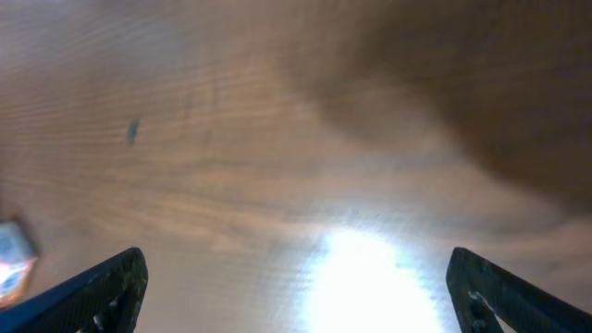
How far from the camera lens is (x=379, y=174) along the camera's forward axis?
149 millimetres

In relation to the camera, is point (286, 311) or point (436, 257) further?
point (286, 311)

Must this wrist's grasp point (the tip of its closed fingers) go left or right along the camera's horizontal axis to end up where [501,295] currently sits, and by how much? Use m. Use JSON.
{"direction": "right", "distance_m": 0.047}

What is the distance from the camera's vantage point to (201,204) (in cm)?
20.4

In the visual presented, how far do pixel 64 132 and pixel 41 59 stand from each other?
0.072m

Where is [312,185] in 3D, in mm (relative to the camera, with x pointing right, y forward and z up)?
(10, 166, -11)

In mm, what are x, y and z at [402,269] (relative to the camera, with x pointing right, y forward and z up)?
(55, 149, -52)

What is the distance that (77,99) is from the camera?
25.6 centimetres

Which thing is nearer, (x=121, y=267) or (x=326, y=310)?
(x=121, y=267)

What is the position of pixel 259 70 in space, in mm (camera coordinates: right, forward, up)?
(-20, 173, 55)

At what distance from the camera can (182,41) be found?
19.7 centimetres

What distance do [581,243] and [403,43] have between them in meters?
0.109

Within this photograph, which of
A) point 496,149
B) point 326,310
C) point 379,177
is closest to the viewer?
point 496,149

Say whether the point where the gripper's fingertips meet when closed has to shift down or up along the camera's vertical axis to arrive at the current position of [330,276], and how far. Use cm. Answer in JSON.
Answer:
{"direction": "down", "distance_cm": 2.7}

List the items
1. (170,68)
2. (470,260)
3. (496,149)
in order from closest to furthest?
1. (470,260)
2. (496,149)
3. (170,68)

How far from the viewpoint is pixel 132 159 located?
0.231 meters

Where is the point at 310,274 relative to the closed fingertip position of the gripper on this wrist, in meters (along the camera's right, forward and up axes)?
(0.010, 0.078, -0.028)

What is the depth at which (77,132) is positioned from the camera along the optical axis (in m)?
0.261

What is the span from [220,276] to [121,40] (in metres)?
0.188

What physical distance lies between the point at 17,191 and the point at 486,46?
43.3 cm

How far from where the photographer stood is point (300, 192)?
0.557 feet

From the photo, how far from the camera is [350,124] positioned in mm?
153

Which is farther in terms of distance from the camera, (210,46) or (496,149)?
(210,46)

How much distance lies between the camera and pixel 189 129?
202 mm

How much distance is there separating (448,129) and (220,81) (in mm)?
131

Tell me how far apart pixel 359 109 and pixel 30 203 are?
35.2 cm

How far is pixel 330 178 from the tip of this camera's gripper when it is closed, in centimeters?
7.4
